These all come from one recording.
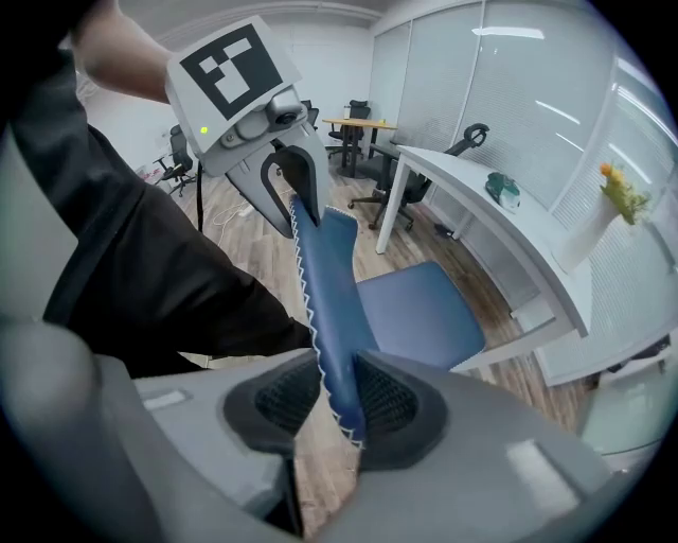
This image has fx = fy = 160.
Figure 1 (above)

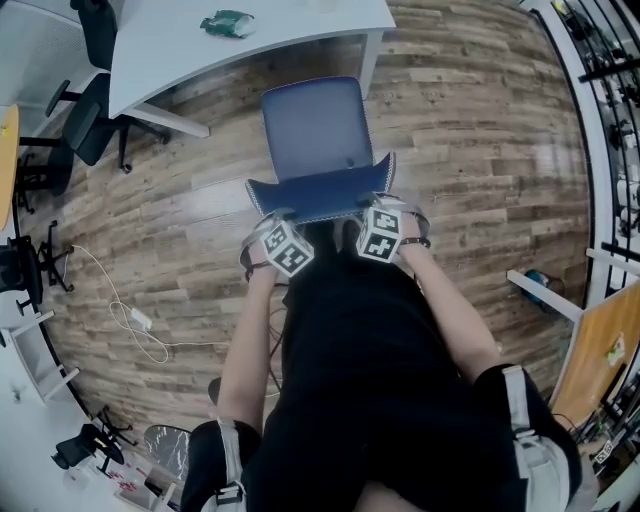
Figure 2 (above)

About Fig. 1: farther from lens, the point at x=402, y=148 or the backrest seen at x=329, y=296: The point at x=402, y=148
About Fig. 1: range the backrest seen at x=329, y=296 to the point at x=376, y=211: 165 cm
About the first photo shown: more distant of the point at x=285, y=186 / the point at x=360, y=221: The point at x=285, y=186
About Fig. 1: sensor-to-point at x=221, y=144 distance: 9 cm
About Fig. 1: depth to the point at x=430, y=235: 143 cm
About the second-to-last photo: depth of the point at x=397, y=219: 154 cm
